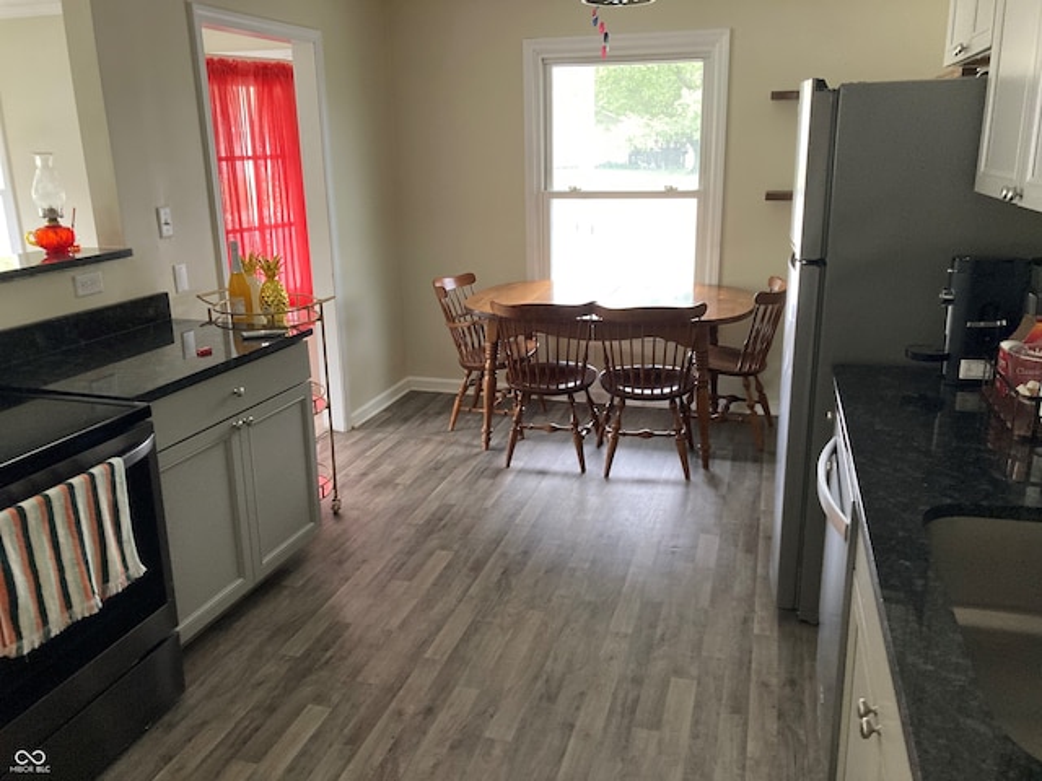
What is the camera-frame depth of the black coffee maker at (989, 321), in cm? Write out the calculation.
Edges: (996, 256), (958, 383)
Real size across the view ≈ 35.5 cm
Size in pixels = √((996 - 958)² + (383 - 256)²) = 133 px
Focal length ≈ 830 px
Depth = focal length × real size / size in pixels = 830 × 35.5 / 133 = 221.5 cm
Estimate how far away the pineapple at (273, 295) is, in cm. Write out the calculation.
Edges: (273, 256), (273, 327)
Real size across the view ≈ 26.7 cm
Size in pixels = 327 - 256 = 71 px
Depth = focal length × real size / size in pixels = 830 × 26.7 / 71 = 312.1 cm
